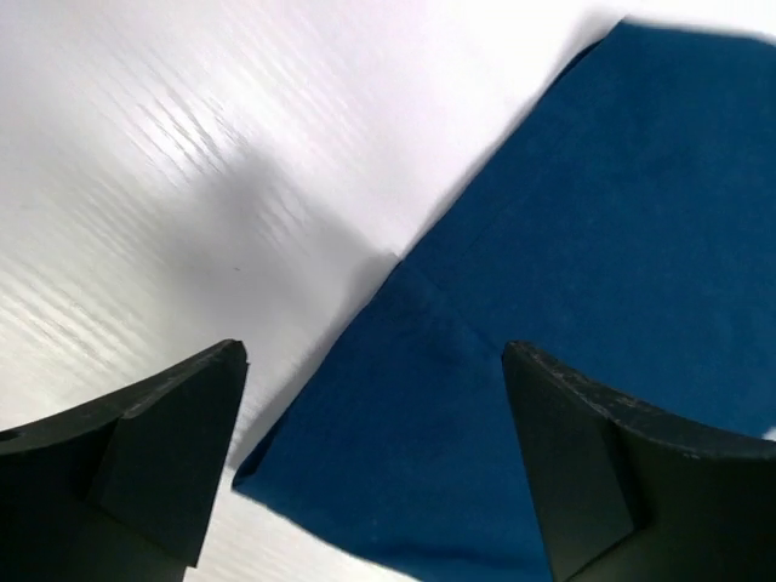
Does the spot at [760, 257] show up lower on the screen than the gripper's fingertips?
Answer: no
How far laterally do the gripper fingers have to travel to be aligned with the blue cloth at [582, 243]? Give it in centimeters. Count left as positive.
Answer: -9.5
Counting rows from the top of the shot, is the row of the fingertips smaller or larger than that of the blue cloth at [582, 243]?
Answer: larger
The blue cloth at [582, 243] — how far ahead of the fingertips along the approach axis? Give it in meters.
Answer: 0.077
